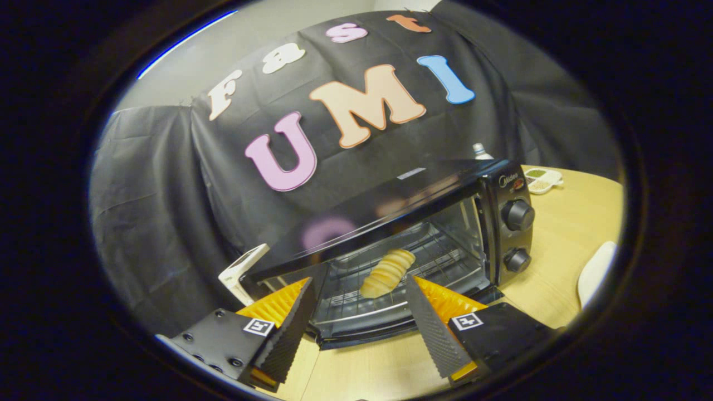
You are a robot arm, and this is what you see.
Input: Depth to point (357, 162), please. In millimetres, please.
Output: Approx. 617 mm.
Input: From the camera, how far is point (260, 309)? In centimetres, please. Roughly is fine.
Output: Approx. 8 cm.
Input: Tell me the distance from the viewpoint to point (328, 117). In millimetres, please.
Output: Approx. 571 mm.
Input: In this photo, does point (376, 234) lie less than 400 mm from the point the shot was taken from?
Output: Yes.
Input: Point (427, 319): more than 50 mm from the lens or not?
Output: Yes.
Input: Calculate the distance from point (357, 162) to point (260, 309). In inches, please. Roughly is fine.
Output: Approx. 23 in.
